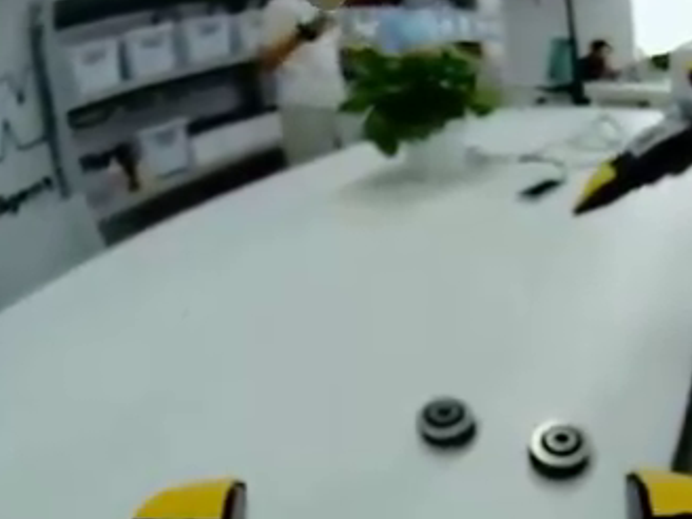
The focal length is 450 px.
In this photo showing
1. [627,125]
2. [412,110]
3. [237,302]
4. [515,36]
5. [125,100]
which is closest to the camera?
[237,302]

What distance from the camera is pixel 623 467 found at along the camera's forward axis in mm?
237

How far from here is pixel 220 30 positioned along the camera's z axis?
2.178 m

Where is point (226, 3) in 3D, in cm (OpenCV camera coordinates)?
(-87.1, -169.8, 259.9)

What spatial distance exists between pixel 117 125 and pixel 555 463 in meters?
2.893

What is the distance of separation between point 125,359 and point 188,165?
215.2 cm

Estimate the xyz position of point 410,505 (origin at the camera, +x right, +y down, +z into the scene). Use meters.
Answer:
(0.037, 0.163, 0.264)

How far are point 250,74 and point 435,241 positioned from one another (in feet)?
8.947

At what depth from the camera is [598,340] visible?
365 millimetres

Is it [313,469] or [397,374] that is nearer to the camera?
[313,469]

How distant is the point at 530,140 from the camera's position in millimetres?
1197

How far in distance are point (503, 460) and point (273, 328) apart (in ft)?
1.053

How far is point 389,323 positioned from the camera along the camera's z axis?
0.477 metres

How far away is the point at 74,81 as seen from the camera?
177.7 cm

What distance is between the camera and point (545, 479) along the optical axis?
0.824ft

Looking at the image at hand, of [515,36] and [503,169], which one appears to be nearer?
[503,169]

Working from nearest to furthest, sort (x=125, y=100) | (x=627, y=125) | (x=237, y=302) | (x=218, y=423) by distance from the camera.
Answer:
1. (x=218, y=423)
2. (x=237, y=302)
3. (x=627, y=125)
4. (x=125, y=100)

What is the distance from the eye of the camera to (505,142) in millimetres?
1217

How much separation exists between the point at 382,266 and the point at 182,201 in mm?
2485

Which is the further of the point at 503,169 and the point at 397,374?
the point at 503,169

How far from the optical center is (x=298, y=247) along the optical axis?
757 millimetres

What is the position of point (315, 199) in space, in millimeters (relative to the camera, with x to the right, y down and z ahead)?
(-72, -137, 1023)

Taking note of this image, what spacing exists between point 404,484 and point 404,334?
0.190 meters
